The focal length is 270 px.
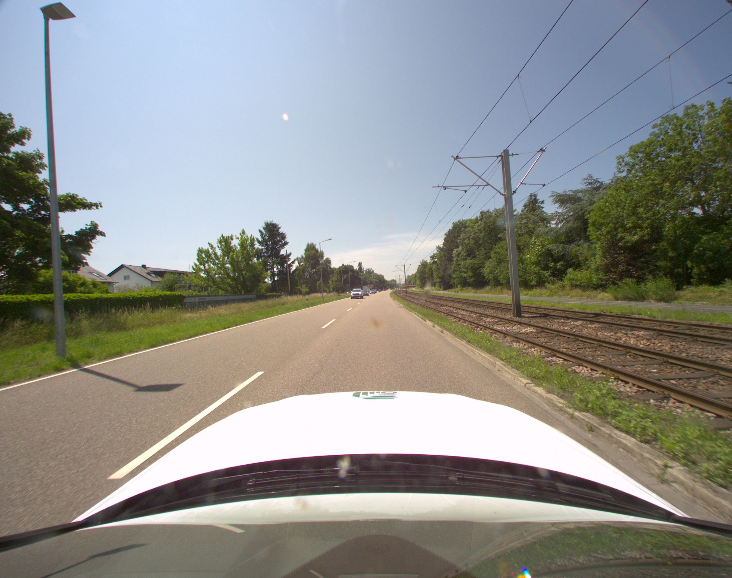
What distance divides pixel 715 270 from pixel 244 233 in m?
47.7

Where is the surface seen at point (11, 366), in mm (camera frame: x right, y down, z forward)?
(-7746, 1681, 5903)

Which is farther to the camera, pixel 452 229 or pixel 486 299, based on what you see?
pixel 452 229

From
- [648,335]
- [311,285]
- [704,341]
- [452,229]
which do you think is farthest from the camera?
[311,285]

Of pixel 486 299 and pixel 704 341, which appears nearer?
pixel 704 341

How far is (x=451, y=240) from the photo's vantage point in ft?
198

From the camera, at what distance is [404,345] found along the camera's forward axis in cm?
721

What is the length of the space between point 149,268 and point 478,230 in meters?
73.0

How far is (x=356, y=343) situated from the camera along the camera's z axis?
769 centimetres

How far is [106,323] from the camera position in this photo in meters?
11.2

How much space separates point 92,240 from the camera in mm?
12557

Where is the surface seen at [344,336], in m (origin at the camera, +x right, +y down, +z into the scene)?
(-0.85, 1.56, 8.75)

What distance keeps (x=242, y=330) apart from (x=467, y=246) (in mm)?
43136

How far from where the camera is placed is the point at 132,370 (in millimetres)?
5530

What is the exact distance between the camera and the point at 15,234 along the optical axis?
34.8ft

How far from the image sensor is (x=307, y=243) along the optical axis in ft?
242

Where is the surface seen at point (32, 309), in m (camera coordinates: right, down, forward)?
(-18.14, 1.17, 14.66)

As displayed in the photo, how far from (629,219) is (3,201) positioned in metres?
32.0

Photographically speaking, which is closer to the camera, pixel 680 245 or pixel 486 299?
pixel 680 245

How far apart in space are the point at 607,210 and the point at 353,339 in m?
20.1

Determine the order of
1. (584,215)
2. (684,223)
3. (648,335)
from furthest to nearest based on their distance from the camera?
(584,215), (684,223), (648,335)

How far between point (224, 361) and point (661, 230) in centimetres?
2347

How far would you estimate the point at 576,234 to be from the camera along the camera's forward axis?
980 inches
